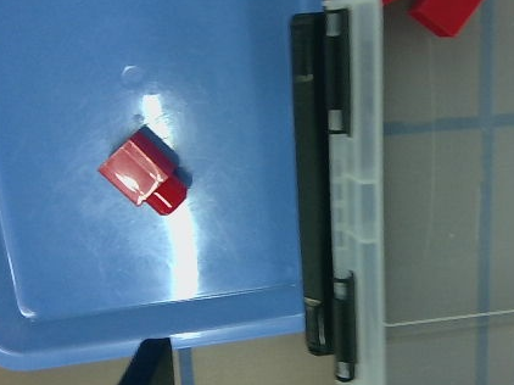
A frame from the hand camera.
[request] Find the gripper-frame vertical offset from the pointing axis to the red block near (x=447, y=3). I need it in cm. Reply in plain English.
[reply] The up/down offset of the red block near (x=447, y=3) from the tool axis, in gripper coordinates, is 12.5 cm up.
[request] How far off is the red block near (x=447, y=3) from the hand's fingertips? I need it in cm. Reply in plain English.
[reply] From the end effector fingertips to the red block near (x=447, y=3) it is 26.7 cm.
